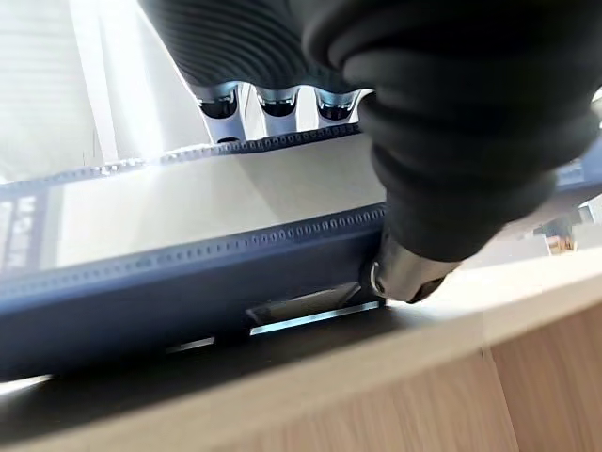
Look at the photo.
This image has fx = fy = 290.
[request] how far is pixel <292, 378> from pixel <351, 282> in real life
Tell me briefly.
[reply] Pixel <292, 378> lies at a distance from pixel <351, 282> of about 0.047 m.
[request] From the viewpoint of this shot, is pixel <323, 229> under 0.21 m away? True or false?
[reply] true
[request] Quick one: pixel <379, 250> nearer the lens than pixel <351, 282>? True or false?
[reply] true
[request] Straight-line distance, pixel <323, 229> to pixel <185, 29>? Tell me briefly.
[reply] From pixel <323, 229> to pixel <185, 29> it is 0.063 m.
[request] Q: distance between pixel <379, 250> and pixel <96, 292>? Tell me briefly.
[reply] A string stretched from pixel <379, 250> to pixel <96, 292> would measure 0.082 m.
